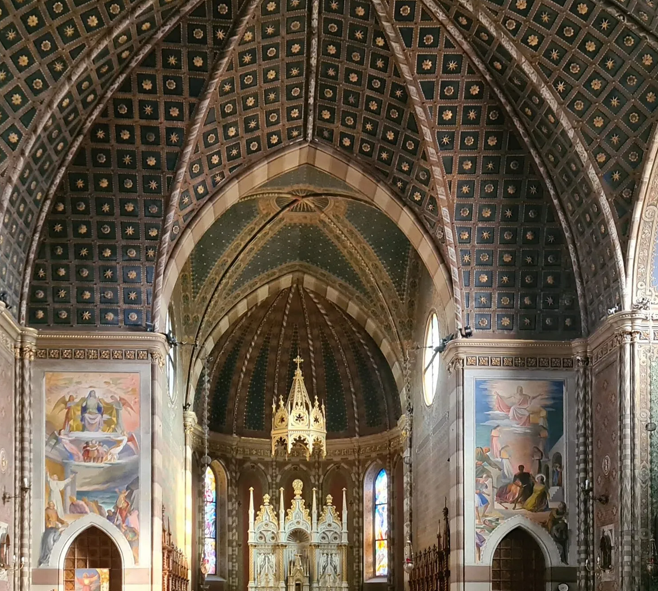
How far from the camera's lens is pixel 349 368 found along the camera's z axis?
153 feet

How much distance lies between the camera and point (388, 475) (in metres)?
45.8

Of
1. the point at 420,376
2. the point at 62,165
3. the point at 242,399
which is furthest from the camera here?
the point at 242,399

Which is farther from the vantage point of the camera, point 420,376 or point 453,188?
point 420,376

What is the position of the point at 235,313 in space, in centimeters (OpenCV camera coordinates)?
(-307, 59, 4168)

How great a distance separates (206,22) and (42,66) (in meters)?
3.74

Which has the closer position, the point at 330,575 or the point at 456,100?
the point at 456,100

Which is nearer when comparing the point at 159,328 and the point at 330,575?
the point at 159,328

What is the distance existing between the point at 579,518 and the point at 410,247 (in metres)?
12.1

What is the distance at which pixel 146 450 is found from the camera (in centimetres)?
2941

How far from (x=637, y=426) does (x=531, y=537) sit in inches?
186

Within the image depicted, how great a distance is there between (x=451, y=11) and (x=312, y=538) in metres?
22.4

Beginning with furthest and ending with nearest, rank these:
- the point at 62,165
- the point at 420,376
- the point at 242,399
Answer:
the point at 242,399 > the point at 420,376 > the point at 62,165

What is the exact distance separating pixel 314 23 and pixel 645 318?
374 inches

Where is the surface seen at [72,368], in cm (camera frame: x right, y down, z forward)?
(-591, 169, 2933)

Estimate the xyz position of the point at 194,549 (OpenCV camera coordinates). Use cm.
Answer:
(-475, 895, 4499)

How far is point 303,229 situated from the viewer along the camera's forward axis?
40292 millimetres

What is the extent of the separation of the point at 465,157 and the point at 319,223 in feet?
34.6

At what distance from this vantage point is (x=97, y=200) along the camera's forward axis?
29184 mm

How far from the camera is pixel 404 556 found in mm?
42141

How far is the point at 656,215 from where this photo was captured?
26.5 meters

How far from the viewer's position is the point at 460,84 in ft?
92.9

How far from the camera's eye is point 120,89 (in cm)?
2777
